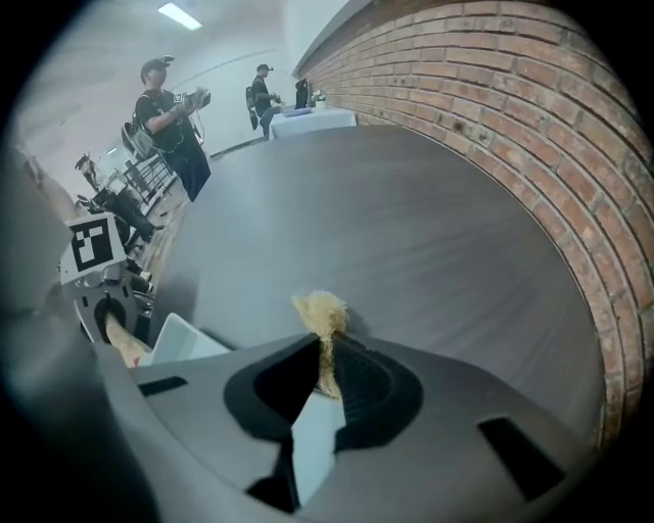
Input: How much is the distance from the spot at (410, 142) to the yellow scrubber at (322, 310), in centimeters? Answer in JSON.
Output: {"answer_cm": 58.3}
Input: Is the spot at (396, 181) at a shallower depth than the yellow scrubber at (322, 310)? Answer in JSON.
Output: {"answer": false}
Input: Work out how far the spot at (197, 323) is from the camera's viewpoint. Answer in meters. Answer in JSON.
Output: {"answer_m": 0.147}
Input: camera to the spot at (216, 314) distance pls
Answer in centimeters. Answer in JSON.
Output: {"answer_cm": 15.2}
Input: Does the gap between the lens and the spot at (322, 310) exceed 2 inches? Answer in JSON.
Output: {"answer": true}
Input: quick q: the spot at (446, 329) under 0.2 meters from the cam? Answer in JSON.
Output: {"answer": true}
